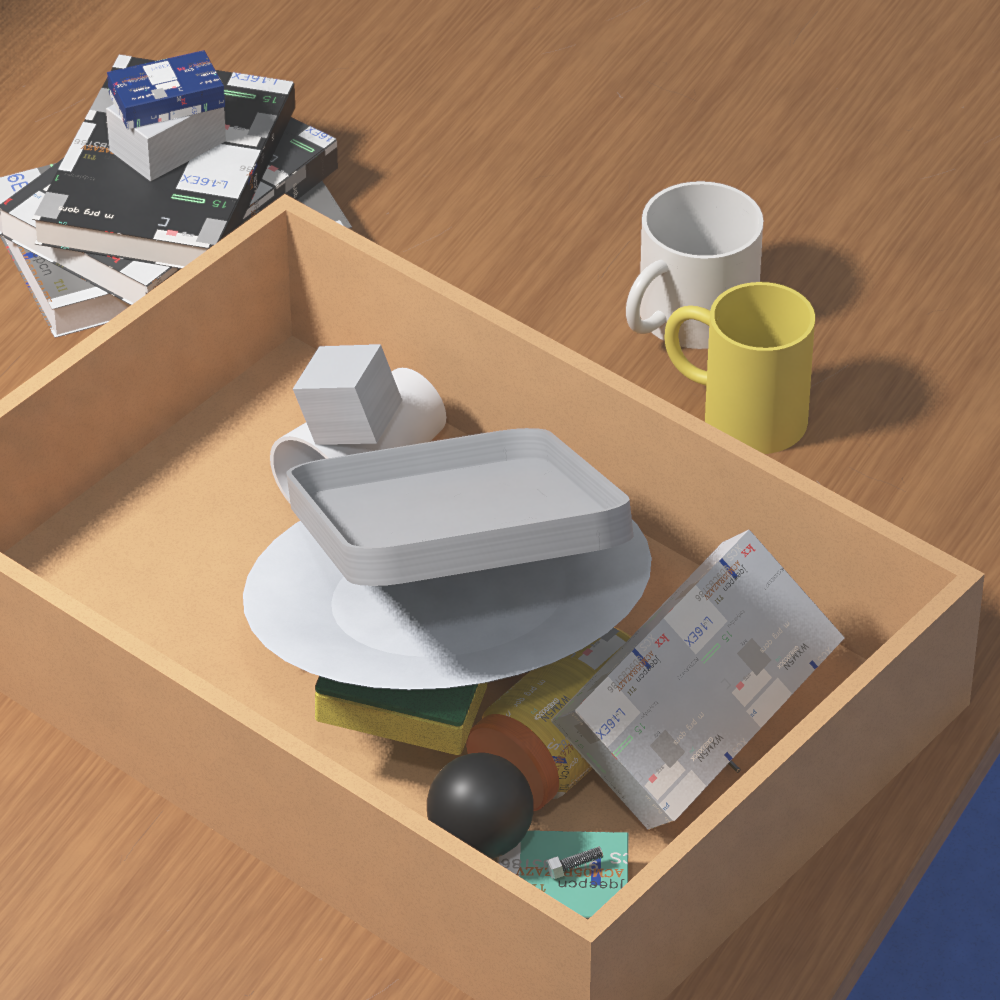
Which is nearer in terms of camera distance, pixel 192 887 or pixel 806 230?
pixel 192 887

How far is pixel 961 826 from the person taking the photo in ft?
11.688

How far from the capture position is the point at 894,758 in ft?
8.530

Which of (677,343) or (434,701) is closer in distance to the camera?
(434,701)

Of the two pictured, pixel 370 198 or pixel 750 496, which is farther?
pixel 370 198

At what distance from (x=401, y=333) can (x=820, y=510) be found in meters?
0.365

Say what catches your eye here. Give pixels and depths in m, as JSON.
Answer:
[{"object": "bolt", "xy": [572, 861], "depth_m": 2.506}, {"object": "tray", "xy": [457, 506], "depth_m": 2.592}]

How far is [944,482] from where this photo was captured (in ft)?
9.243

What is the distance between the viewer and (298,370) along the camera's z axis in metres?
2.898

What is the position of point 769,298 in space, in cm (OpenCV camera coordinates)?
(18.9, -14.1, 283.0)

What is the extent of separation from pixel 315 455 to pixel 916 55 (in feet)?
2.200

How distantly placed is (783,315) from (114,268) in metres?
0.481

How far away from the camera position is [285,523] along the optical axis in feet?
9.130

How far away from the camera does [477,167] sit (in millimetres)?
3073

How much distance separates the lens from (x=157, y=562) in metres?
2.755

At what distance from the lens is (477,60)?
124.81 inches

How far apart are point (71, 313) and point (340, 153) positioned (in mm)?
280

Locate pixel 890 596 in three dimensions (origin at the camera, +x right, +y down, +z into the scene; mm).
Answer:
(254, 63, 2635)
